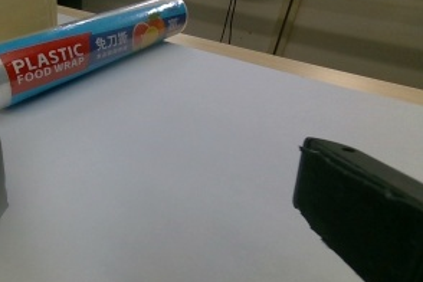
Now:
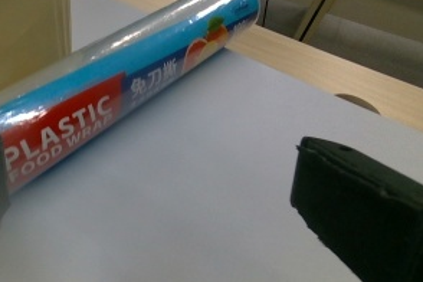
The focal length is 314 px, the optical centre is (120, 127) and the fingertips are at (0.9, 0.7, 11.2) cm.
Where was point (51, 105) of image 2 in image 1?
[43, 42]
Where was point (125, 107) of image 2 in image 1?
[93, 57]
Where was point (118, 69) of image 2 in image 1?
[87, 30]
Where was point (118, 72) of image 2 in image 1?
[87, 31]
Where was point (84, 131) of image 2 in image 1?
[65, 64]
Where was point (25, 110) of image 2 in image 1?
[28, 43]
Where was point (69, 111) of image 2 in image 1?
[55, 47]
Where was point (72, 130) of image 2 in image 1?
[57, 59]
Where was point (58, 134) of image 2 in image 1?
[48, 59]
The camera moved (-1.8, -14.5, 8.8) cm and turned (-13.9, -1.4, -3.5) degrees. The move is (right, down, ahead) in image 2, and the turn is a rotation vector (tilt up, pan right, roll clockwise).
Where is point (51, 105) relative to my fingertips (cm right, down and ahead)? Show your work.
In image 1: (43, 42)
Lens distortion: small
Without the rotation = (43, 42) rotated by (13.9, 1.4, 3.5) degrees = (52, -52)
Parallax in y = -52 - 105 = -157 px
Pixels from centre = -52 - 127 = -179 px
Depth = (focal length × move down - pixels from centre × move ahead) / parallax = (314 × (-14.5) - (-179) × 8.8) / (-157) = (-4553 - (-1575.2)) / (-157) = -2977.8 / (-157) = 19.0 cm
Right of the camera = (x - centre x) × depth / focal length = (51 - 120) × 19.0 / 314 = -4.2 cm
Down from the camera = (y - centre y) × depth / focal length = (105 - 127) × 19.0 / 314 = -1.3 cm
From the fingertips = (right, down, depth) - fingertips = (-4.2, -1.3, 19.0) - (0.9, 0.7, 11.2) = (-5.1, -2.0, 7.8) cm
Between the fingers? no
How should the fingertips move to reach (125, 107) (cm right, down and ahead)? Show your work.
In image 1: (93, 57)
Lens distortion: small
Without the rotation = (93, 57) rotated by (13.9, 1.4, 3.5) degrees = (106, -31)
Parallax in y = -31 - 107 = -138 px
Pixels from centre = -31 - 127 = -158 px
Depth = (focal length × move down - pixels from centre × move ahead) / parallax = (314 × (-14.5) - (-158) × 8.8) / (-138) = (-4553 - (-1390.4)) / (-138) = -3162.6 / (-138) = 22.9 cm
Right of the camera = (x - centre x) × depth / focal length = (125 - 120) × 22.9 / 314 = 0.4 cm
Down from the camera = (y - centre y) × depth / focal length = (107 - 127) × 22.9 / 314 = -1.5 cm
From the fingertips = (right, down, depth) - fingertips = (0.4, -1.5, 22.9) - (0.9, 0.7, 11.2) = (-0.5, -2.2, 11.7) cm
Between the fingers? no
